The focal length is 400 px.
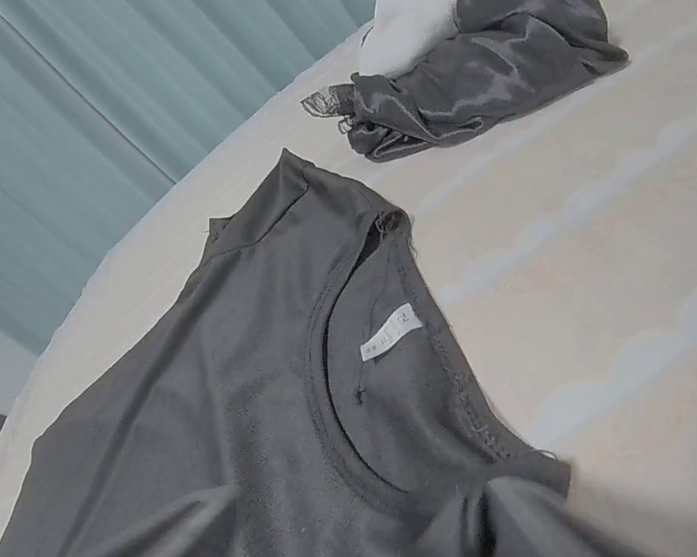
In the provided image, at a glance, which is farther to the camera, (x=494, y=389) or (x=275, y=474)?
(x=275, y=474)

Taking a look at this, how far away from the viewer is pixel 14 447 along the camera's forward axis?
1.908ft

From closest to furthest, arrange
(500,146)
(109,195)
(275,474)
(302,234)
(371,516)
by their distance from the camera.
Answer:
(371,516) < (275,474) < (500,146) < (302,234) < (109,195)

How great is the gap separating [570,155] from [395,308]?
121mm

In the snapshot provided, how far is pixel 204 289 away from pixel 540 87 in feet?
1.00

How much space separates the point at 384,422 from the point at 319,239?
158mm

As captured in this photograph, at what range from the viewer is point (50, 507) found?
0.30 meters

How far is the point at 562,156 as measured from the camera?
18.7 cm

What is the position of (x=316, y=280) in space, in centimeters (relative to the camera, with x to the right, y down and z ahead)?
(-2.0, 0.1, 24.8)

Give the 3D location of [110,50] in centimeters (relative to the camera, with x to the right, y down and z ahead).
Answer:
(-92.8, -89.4, 127.9)

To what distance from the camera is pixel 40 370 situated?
0.88m

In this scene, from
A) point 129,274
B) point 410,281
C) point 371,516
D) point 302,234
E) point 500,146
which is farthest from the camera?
point 129,274

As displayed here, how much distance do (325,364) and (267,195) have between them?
217 millimetres

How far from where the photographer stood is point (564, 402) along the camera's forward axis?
0.12 m

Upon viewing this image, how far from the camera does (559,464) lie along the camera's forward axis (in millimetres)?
101

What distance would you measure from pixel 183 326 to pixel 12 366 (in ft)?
8.47

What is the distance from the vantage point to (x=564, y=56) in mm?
204

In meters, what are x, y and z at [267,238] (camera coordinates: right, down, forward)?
(-0.071, -0.034, 0.339)

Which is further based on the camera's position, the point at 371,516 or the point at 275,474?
the point at 275,474

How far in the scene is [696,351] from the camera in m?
0.10

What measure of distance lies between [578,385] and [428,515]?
6.4 centimetres

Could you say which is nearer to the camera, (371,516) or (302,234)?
(371,516)

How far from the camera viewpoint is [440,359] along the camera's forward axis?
5.97 inches
